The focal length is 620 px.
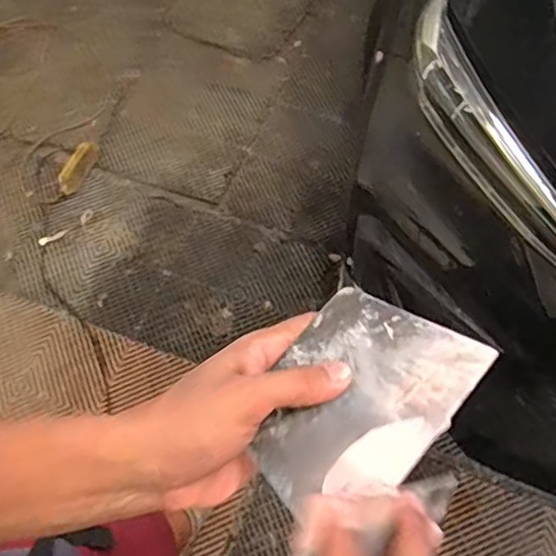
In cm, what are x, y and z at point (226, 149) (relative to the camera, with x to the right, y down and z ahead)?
(-14.8, -37.2, 179.2)

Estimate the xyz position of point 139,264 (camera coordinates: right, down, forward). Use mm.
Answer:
(-368, -36, 1666)

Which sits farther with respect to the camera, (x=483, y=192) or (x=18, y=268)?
(x=18, y=268)

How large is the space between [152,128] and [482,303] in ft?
4.07

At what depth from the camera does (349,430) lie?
353 mm

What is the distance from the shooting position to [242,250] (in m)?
1.68

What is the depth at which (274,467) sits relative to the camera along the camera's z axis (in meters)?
0.34

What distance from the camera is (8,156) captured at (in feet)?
5.97

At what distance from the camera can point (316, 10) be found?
1985 mm

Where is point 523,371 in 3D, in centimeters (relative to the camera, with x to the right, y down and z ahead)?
(35.1, 13.4, 89.8)

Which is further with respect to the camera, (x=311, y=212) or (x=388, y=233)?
(x=311, y=212)

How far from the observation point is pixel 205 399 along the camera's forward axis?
1.122ft

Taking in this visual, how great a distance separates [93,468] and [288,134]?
61.29 inches

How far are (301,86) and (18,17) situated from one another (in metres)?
0.97

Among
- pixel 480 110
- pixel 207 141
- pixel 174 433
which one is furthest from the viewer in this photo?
pixel 207 141

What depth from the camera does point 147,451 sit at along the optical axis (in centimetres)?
33.5

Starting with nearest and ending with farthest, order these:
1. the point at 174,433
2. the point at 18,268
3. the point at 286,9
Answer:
the point at 174,433 < the point at 18,268 < the point at 286,9

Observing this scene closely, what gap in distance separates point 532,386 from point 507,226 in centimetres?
23.3

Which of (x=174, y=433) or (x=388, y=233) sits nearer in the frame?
(x=174, y=433)

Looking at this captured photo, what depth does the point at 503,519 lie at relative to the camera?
1373 millimetres

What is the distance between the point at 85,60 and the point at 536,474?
1.70 metres

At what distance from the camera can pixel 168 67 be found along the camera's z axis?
192.0cm

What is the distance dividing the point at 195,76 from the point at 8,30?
26.20 inches
